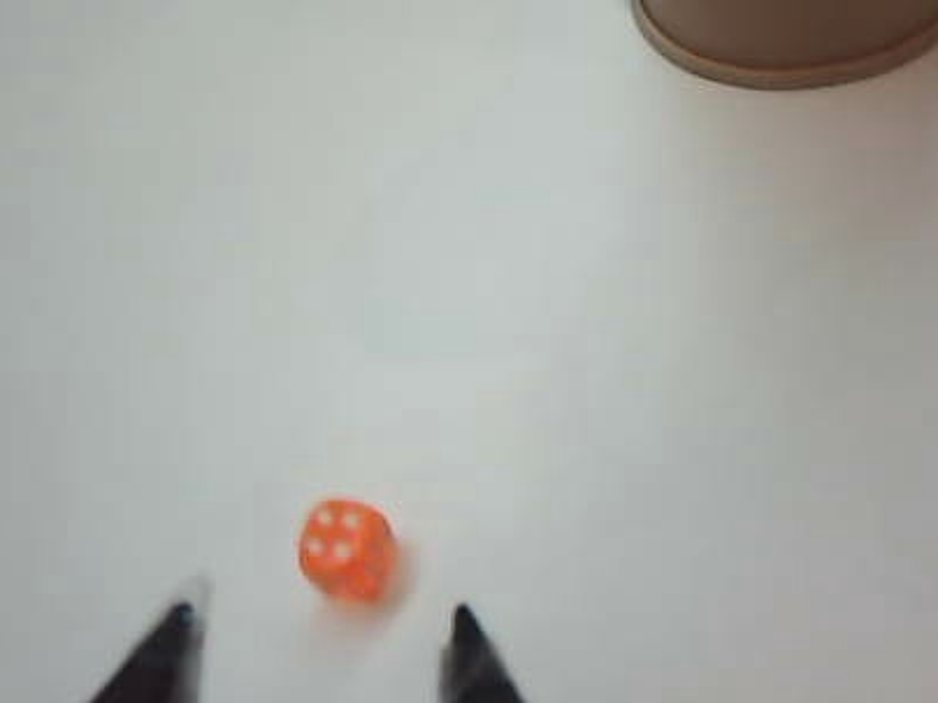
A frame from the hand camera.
The span of the small orange cube die from edge to edge is 1.5 cm.
Seen from the camera, the small orange cube die lies at a depth of 16.2 cm.
